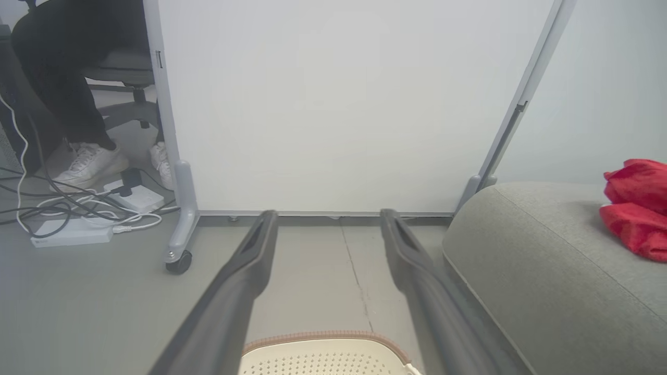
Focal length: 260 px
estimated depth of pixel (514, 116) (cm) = 80.5
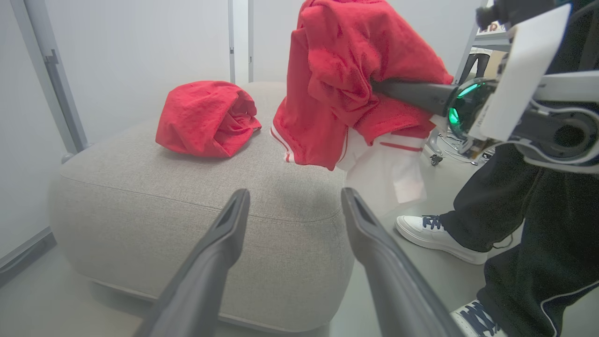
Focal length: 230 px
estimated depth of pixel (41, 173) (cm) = 55.6
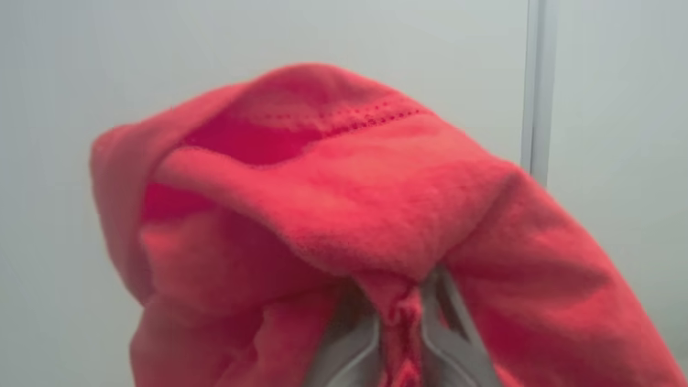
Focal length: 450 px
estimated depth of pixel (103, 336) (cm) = 55.4
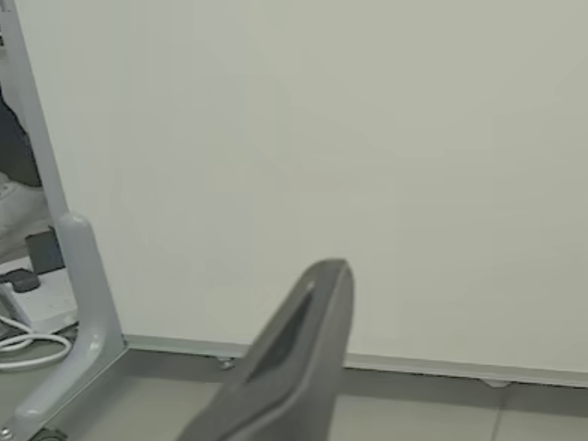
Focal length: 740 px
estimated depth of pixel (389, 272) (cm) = 81.6
